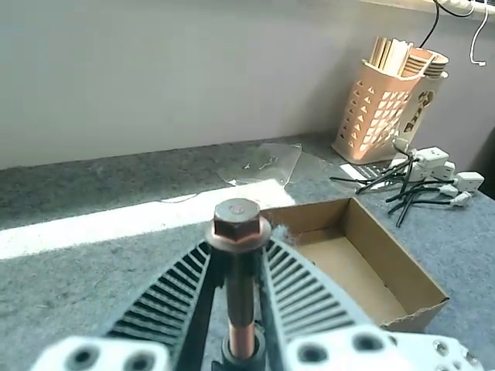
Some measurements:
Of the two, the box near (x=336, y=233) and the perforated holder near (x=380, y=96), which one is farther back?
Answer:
The perforated holder.
